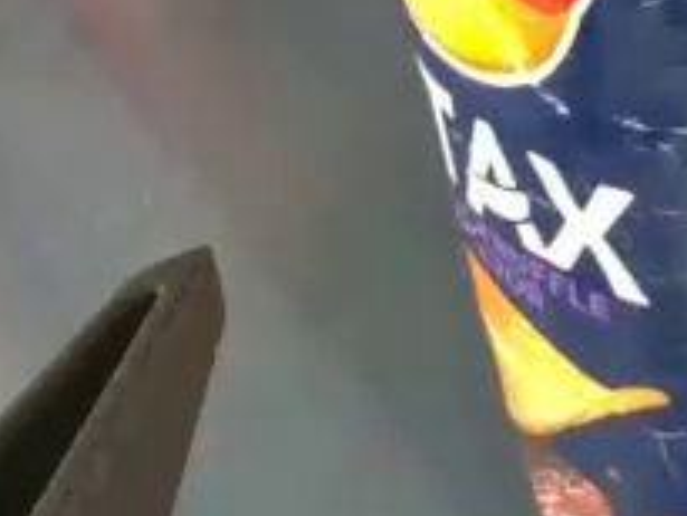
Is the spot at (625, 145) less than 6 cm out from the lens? No
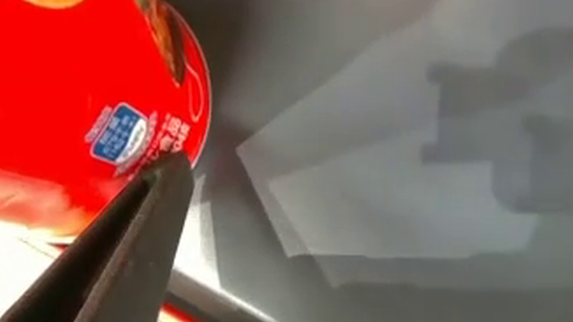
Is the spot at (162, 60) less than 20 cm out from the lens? Yes
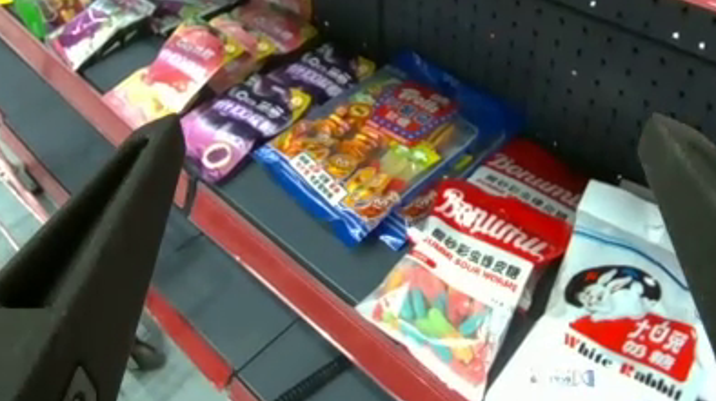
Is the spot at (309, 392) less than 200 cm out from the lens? Yes
